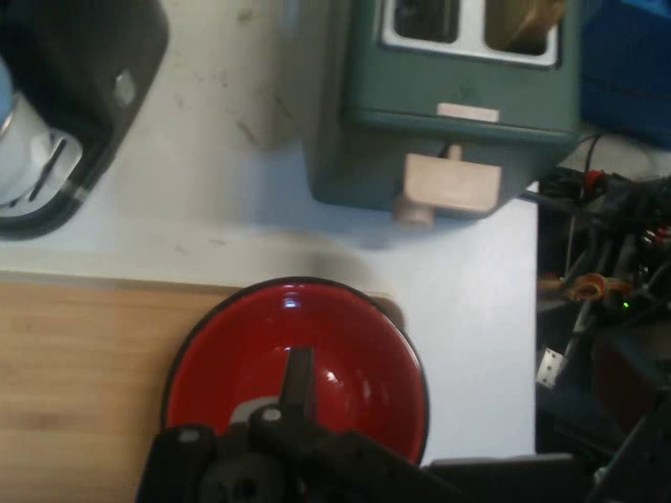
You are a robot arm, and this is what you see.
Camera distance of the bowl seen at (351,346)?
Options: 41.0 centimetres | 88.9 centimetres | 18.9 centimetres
41.0 centimetres
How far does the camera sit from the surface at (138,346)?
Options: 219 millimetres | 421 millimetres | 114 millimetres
421 millimetres
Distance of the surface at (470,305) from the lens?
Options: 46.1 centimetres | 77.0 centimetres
46.1 centimetres
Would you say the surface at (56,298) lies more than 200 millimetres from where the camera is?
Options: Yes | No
Yes
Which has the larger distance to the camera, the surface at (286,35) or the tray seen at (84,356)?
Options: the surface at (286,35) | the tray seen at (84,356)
the surface at (286,35)
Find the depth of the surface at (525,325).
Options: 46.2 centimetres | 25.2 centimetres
46.2 centimetres
